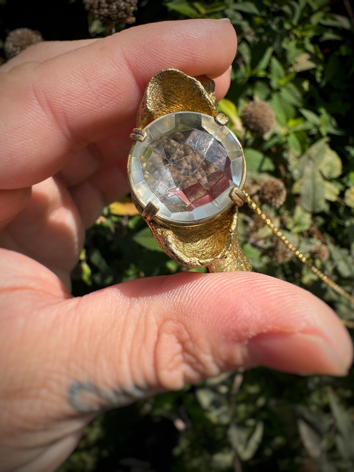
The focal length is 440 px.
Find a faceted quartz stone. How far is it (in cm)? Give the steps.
Pixel: (186, 167)
Opposite edges: (130, 184), (240, 150)
Span in pixels = sqrt((240 - 130)^2 + (184 - 150)^2) = 115 px
True span ≈ 2.2 cm
Distance = focal length * true span / span in pixels = 440 * 2.2 / 115 = 8.4 cm
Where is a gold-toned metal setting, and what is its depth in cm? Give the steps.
Pixel: (207, 233)
Opposite edges: (169, 69), (210, 271)
Span in pixels = sqrt((210 - 169)^2 + (271 - 69)^2) = 206 px
True span ≈ 3.9 cm
Distance = focal length * true span / span in pixels = 440 * 3.9 / 206 = 8.3 cm
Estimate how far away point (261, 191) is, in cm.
10.5
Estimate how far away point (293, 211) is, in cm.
11.5
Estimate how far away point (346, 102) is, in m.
0.125
